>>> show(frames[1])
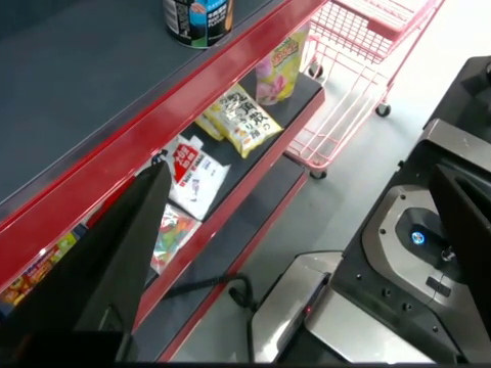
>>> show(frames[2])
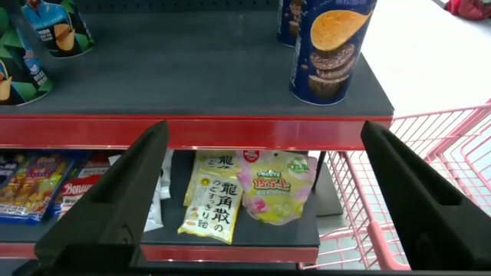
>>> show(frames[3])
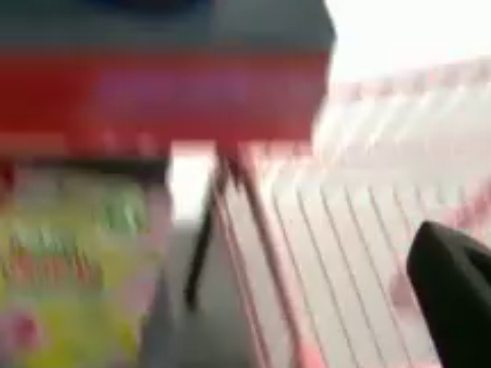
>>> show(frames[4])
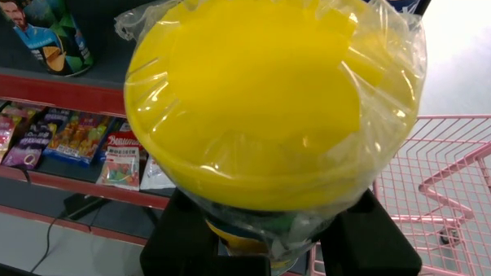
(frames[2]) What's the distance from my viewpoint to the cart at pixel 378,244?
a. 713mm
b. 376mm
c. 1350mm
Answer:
b
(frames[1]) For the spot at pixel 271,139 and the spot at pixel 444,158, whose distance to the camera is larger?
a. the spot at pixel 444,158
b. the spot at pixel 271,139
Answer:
b
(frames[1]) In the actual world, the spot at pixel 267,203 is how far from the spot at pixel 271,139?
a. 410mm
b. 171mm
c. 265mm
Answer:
a
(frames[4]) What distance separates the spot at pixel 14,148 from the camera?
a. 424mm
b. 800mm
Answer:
b
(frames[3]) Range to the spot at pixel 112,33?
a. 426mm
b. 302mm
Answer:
b
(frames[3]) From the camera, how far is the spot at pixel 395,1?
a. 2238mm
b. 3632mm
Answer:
a
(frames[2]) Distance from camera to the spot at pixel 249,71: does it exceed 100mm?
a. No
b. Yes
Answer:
b
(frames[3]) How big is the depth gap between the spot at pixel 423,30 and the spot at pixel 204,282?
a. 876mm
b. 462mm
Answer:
a
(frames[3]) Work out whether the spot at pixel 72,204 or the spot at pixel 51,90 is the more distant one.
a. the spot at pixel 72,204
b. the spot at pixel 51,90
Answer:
a
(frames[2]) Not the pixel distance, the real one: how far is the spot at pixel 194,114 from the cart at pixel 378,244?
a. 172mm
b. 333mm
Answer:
b
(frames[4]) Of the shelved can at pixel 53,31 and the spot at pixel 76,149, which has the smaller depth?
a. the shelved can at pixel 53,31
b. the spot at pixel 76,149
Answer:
a
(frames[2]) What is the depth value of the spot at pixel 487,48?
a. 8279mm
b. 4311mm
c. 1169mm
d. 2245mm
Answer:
d
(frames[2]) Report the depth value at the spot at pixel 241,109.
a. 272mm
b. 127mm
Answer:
a
